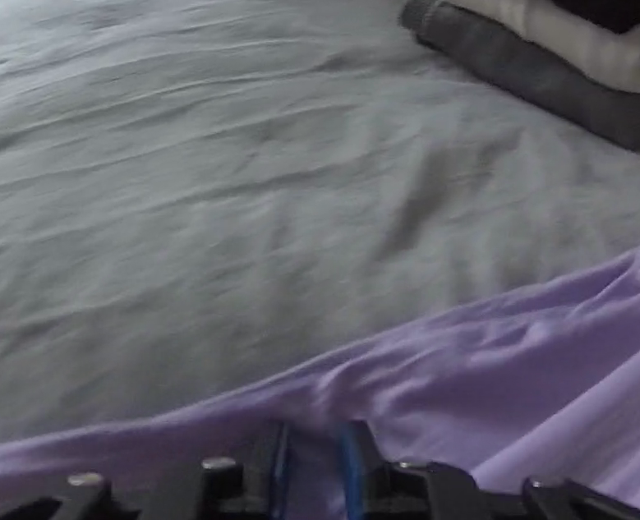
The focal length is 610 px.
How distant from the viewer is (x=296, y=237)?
0.247m

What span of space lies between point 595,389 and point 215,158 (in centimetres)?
21.1

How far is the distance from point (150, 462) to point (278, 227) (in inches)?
5.01

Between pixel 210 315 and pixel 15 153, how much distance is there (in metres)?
0.181

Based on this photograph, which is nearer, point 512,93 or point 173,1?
point 512,93

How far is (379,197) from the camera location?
27.6 cm

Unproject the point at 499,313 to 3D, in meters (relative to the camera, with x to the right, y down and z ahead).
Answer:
(0.059, 0.017, 0.195)

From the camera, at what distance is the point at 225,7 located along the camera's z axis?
0.515 m

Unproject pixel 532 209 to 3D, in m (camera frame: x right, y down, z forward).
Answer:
(0.100, -0.025, 0.277)

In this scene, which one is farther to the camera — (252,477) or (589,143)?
(589,143)

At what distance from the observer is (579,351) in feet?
0.590

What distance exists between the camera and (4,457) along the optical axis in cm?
14.5

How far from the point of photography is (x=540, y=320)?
0.189 metres

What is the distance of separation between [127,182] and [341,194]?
101mm

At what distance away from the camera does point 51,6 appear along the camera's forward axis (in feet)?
1.815

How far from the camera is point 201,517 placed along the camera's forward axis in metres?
0.085
